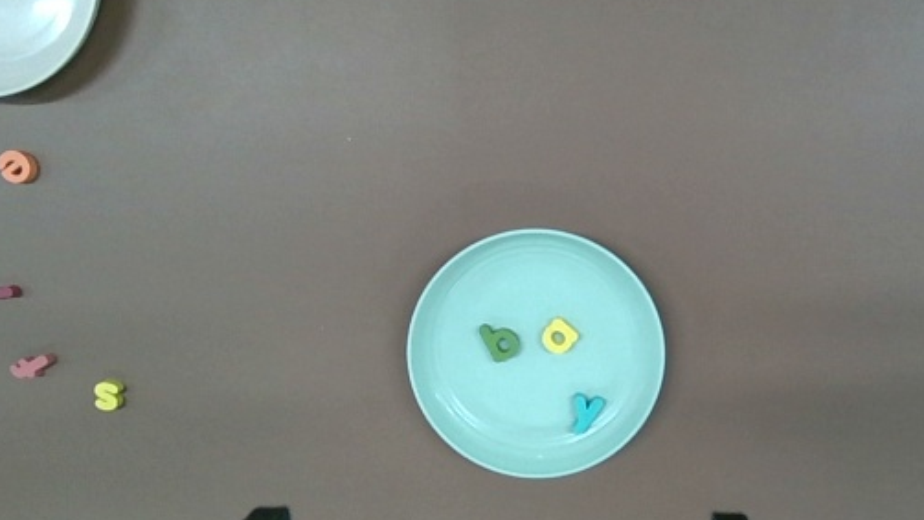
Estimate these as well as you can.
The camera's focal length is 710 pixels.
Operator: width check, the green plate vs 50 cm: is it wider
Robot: no
